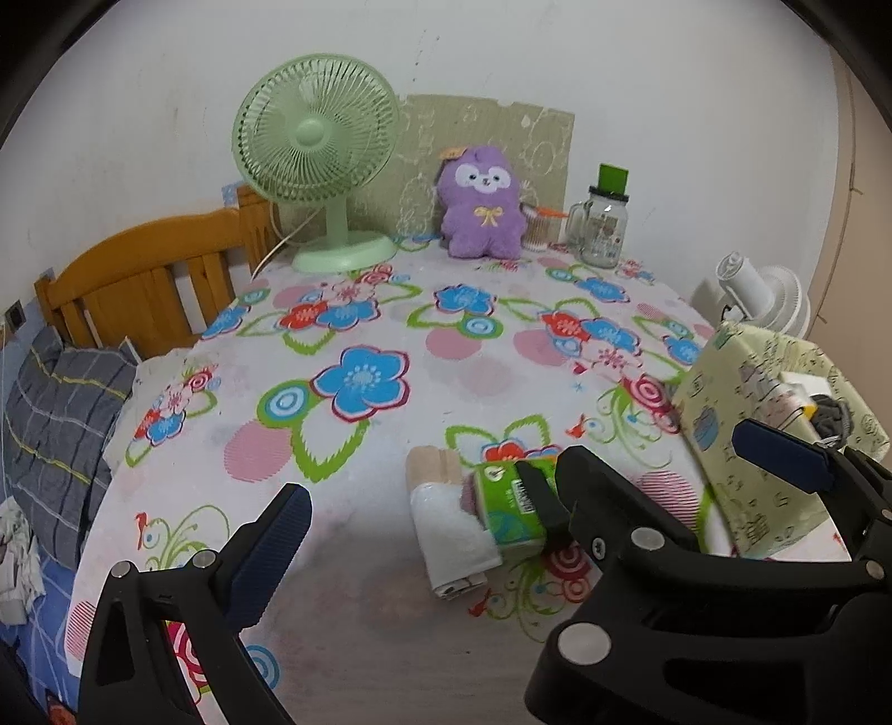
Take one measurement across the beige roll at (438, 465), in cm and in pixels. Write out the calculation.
Physical size ≈ 3.3 cm
Edge pixels: (405, 470), (460, 463)
Size in the image = √((460 - 405)² + (470 - 463)²) = 55 px
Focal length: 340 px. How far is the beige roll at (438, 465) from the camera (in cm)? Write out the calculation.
Depth = focal length × physical size / size in the image = 340 × 3.3 / 55 = 20.4 cm
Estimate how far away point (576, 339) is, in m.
0.345
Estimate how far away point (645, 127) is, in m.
0.470
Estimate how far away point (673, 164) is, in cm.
51.9
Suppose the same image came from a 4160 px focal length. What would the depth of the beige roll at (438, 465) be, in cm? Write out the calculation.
Depth = focal length × physical size / size in the image = 4160 × 3.3 / 55 = 249.6 cm
